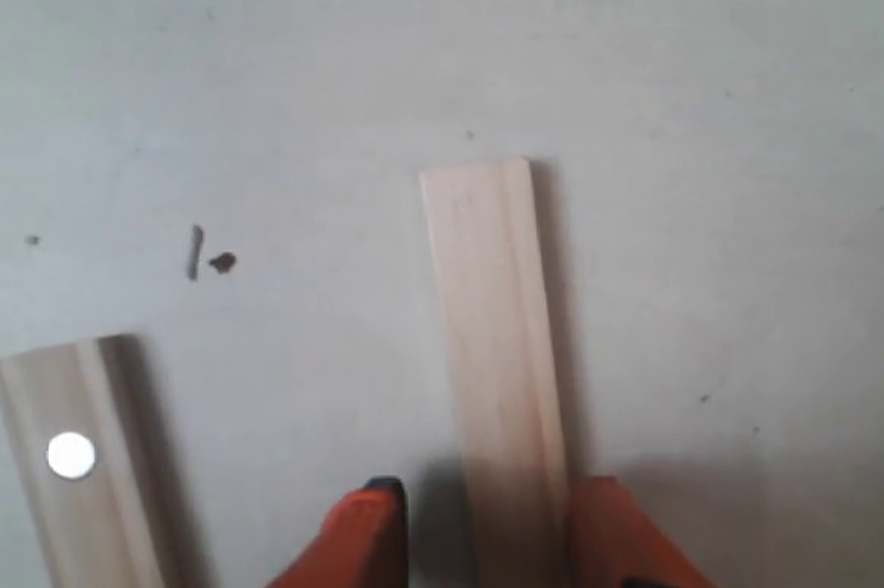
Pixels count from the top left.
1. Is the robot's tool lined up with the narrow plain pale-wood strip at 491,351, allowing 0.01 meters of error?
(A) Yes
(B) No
B
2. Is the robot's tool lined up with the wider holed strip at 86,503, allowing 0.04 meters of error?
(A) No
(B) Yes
A
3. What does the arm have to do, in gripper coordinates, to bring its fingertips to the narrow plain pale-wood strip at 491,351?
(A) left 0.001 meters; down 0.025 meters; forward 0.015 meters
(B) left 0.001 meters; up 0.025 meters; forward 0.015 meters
B
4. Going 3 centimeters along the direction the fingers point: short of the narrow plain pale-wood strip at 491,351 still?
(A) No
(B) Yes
A
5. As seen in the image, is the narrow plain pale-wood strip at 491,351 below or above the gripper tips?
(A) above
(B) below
A
